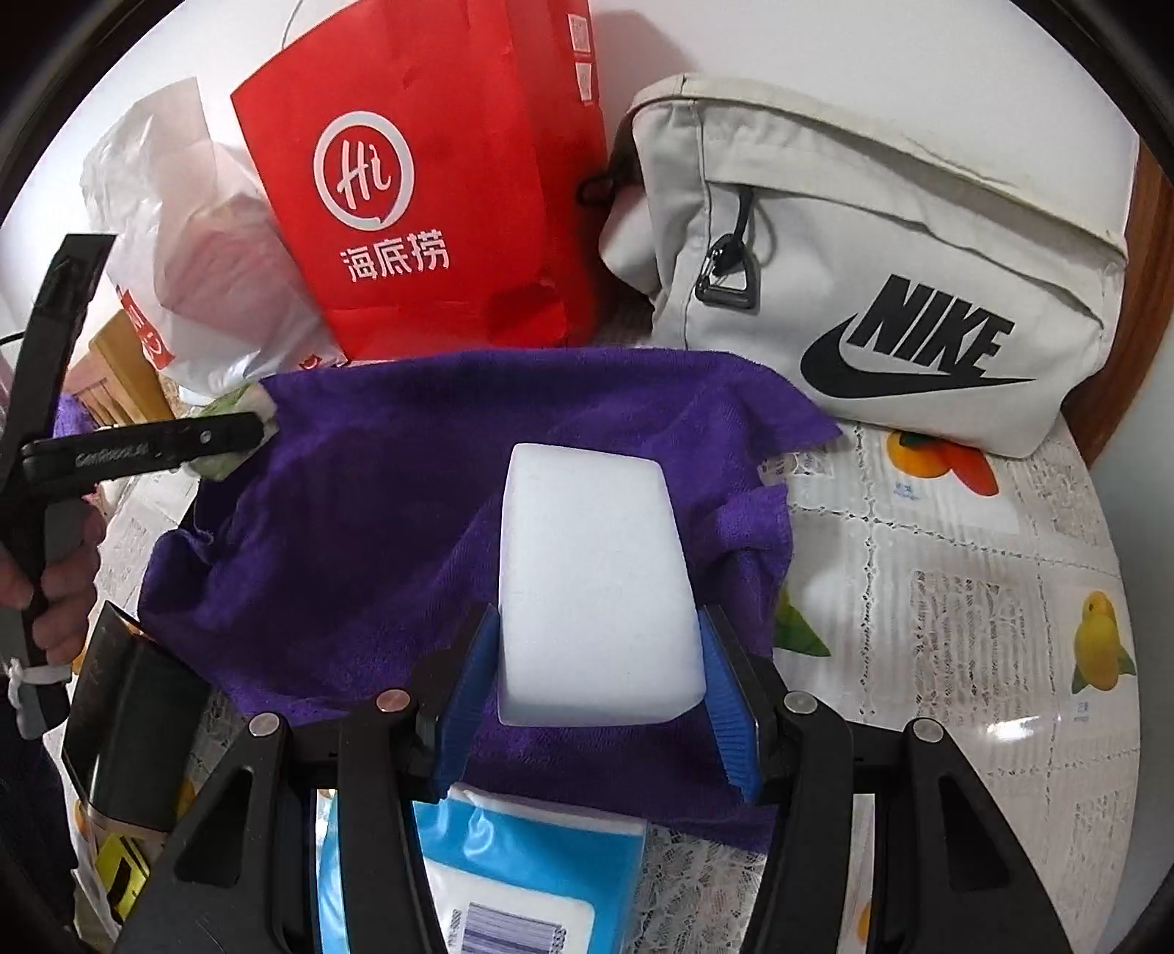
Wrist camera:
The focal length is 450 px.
| further back: the grey Nike pouch or the white sponge block | the grey Nike pouch |
| required jaw opening for the white sponge block | 5 centimeters |
